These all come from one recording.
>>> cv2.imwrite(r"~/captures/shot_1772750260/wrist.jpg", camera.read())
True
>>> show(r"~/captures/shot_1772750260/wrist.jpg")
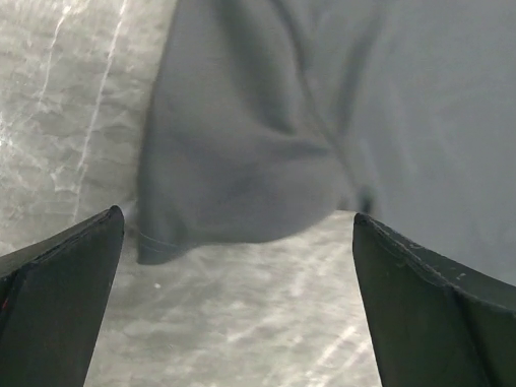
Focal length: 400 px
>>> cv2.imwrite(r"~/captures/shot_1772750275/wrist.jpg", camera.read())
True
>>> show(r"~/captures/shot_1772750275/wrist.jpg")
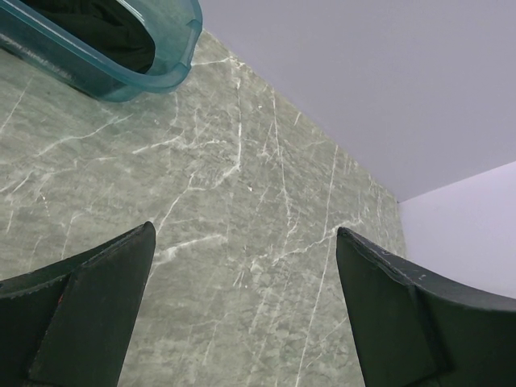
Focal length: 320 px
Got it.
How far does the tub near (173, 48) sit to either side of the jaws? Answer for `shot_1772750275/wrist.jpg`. 12 centimeters to the left
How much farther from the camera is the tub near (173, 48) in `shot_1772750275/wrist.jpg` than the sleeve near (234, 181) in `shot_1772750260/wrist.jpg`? 21 centimeters
